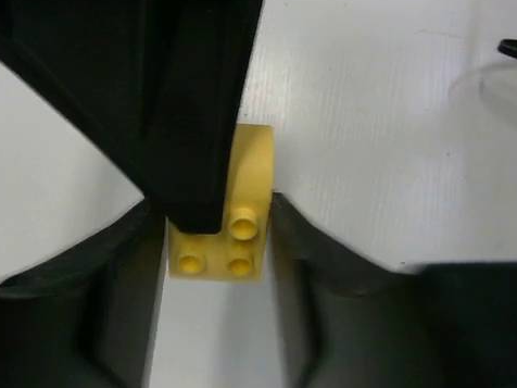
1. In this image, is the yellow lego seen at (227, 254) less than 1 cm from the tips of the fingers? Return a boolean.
False
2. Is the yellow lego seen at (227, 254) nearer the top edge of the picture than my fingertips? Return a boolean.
False
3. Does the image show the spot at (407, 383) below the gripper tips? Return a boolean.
True
